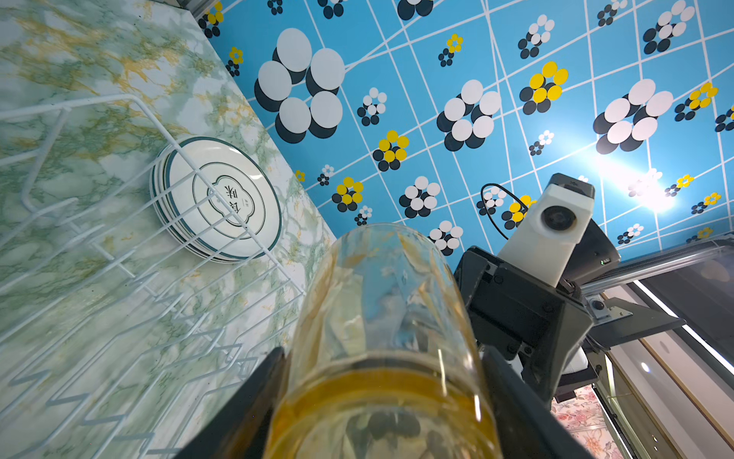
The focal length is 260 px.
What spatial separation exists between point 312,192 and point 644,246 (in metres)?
0.914

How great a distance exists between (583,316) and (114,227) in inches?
17.23

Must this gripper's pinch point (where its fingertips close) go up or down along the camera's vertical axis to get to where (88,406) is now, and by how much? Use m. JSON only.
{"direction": "down", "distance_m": 0.101}

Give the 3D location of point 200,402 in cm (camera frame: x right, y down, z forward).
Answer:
(-20.4, 19.7, 28.6)

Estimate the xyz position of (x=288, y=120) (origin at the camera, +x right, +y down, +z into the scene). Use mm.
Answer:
(-232, -211, 626)

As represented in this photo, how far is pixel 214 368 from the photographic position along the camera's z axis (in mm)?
312

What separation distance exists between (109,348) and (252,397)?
0.287 metres

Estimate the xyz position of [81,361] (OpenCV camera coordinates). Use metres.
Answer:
(-0.260, 0.120, 0.222)

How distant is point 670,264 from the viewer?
0.683 metres

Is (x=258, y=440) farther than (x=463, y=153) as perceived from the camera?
No

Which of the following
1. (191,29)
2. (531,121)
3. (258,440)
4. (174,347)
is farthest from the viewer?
(531,121)

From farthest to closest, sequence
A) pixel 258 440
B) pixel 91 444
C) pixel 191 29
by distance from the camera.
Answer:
pixel 191 29 → pixel 91 444 → pixel 258 440

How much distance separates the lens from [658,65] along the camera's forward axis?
0.522 metres

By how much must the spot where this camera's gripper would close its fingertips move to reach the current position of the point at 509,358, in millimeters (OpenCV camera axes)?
(102, 59, 113)

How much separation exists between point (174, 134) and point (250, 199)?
13.1 cm

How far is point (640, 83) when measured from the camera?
539 millimetres

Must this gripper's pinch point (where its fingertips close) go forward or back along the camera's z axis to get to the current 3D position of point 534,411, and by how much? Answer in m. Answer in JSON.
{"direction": "back", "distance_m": 0.029}

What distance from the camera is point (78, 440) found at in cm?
20.6

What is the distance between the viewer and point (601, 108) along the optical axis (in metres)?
0.563

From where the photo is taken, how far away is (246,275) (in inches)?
15.82

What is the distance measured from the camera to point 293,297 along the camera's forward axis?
1.562ft

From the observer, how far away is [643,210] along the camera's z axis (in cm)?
65.6

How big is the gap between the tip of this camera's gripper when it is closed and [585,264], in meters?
0.255

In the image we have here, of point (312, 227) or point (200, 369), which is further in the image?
point (312, 227)

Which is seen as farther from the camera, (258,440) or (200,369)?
(200,369)

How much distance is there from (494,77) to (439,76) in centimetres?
11.7

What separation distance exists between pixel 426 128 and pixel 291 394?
605mm
